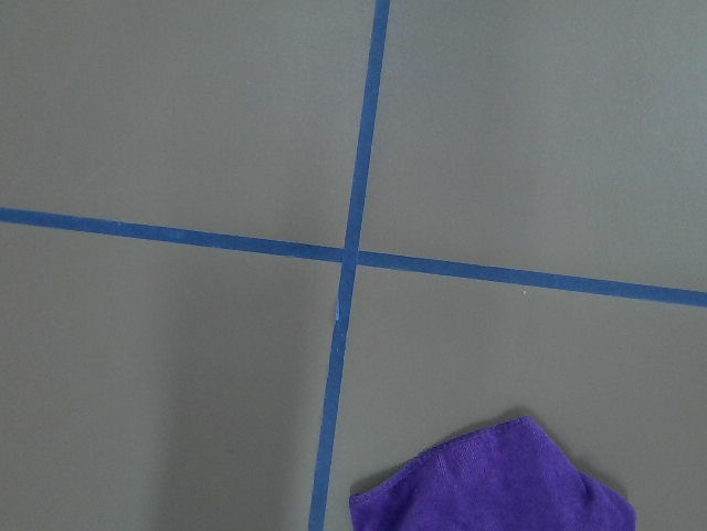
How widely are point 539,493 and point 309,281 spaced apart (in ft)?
0.647

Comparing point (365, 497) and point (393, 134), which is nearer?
point (365, 497)

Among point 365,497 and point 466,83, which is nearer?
point 365,497

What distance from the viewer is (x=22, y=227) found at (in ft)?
1.157

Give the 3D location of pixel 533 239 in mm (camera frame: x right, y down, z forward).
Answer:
(122, -17, 350)

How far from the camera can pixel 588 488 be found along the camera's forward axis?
31.9 centimetres

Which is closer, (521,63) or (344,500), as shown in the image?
(344,500)

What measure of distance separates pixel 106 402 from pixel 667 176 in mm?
413

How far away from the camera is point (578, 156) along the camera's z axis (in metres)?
0.355

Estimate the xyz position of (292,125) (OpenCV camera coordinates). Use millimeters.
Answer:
(-44, -97, 358)

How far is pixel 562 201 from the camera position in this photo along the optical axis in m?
0.352

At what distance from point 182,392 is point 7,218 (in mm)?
172

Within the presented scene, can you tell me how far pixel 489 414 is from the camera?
1.121ft

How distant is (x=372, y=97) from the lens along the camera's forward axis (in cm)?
35.9

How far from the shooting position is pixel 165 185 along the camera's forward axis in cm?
35.4

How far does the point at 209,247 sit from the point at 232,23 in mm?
161

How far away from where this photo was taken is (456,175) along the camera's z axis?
13.95 inches

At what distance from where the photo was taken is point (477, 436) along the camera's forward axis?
332mm

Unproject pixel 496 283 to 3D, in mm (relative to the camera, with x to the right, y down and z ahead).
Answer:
(96, 14, 347)

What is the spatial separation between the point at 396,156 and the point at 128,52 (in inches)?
8.04

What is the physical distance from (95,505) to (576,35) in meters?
0.460
